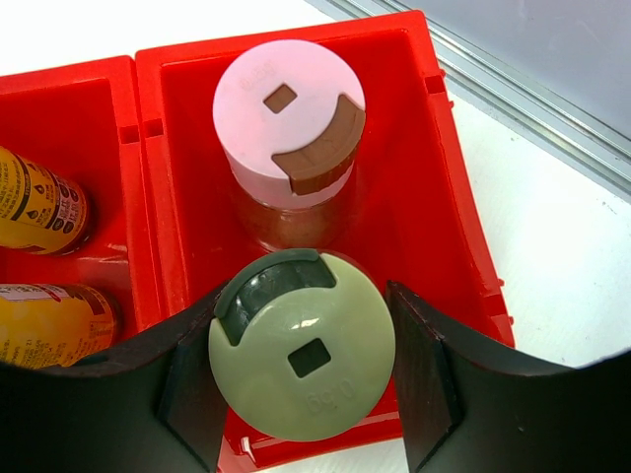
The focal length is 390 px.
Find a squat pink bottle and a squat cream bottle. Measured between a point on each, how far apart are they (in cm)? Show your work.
Squat pink bottle: at (287, 118), depth ≈ 11.5 cm
Squat cream bottle: at (307, 345), depth ≈ 9.1 cm
Offset in the image plane ≈ 6.1 cm
Depth offset = 11.5 − 9.1 = 2.4 cm
Straight-line distance = √(offset in the image plane² + depth offset²) = √(6.1² + 2.4²) = 6.6 cm
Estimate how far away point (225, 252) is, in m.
0.20
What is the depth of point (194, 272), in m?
0.14
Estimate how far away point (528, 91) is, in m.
0.27
